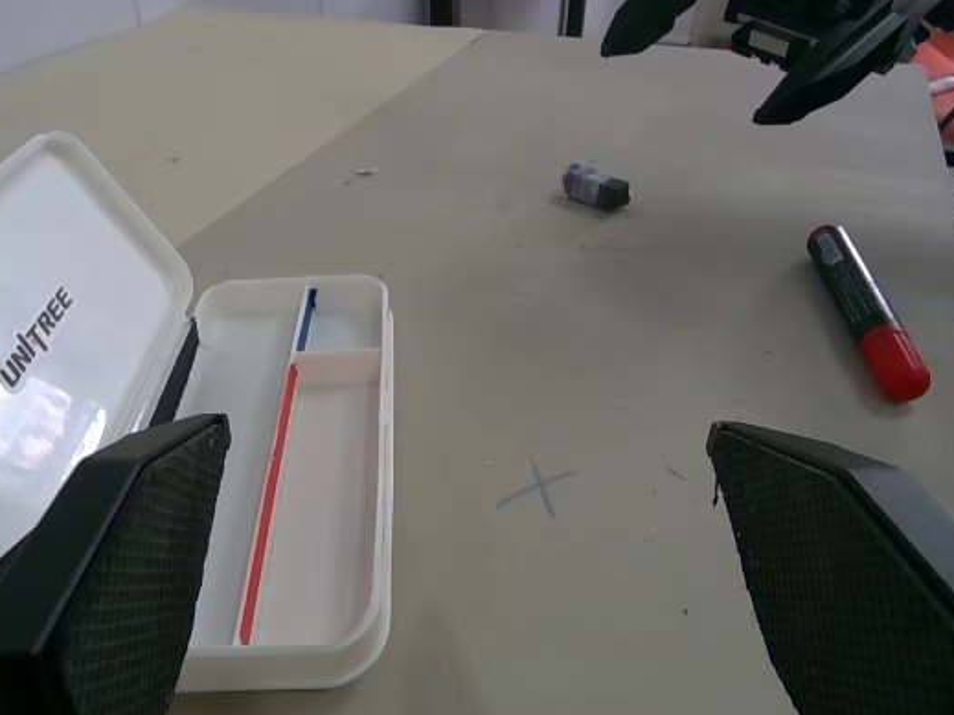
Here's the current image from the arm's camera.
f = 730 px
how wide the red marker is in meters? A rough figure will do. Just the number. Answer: 0.02
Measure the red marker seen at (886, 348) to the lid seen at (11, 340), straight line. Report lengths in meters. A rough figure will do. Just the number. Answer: 0.31
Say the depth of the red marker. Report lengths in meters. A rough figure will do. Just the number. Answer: 0.28
